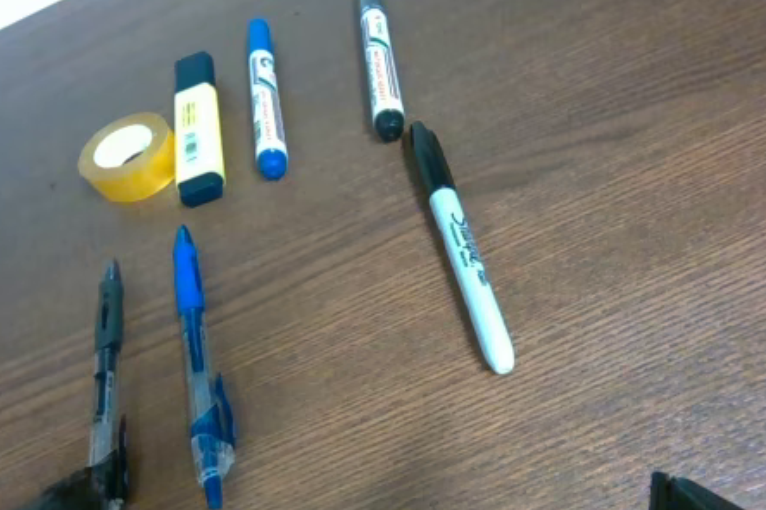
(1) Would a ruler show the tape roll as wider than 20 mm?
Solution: yes
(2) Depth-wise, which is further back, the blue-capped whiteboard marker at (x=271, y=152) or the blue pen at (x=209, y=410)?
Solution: the blue-capped whiteboard marker
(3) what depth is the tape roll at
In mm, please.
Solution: 309 mm
